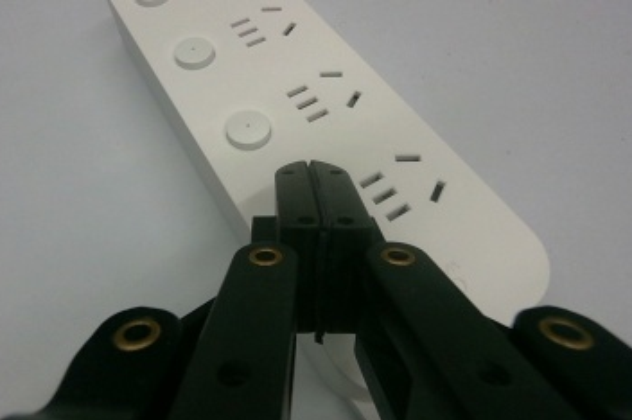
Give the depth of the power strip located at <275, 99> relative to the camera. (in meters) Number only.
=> 0.137
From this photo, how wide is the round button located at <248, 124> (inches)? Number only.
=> 0.6
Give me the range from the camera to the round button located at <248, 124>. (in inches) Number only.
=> 5.1
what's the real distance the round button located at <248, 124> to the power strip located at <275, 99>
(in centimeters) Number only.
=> 1.5
